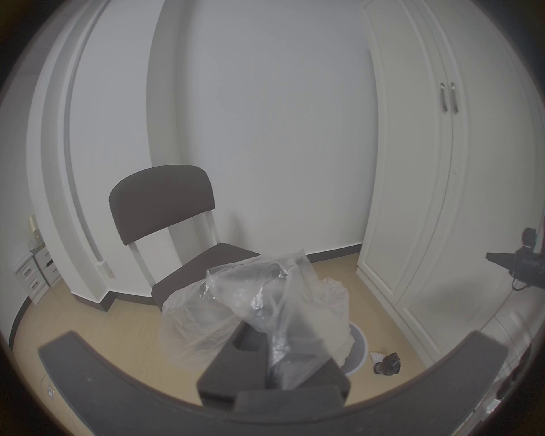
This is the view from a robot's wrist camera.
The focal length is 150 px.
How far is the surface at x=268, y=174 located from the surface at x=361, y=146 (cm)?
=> I'd say 64.8 centimetres.
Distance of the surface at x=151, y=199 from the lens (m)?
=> 0.382 metres from the camera.
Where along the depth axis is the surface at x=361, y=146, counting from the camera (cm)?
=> I'd say 81.1 centimetres.
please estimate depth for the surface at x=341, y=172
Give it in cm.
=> 86.6 centimetres from the camera.
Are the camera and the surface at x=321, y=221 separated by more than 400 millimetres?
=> Yes.
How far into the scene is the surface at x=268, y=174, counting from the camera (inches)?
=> Roughly 32.2 inches from the viewpoint.
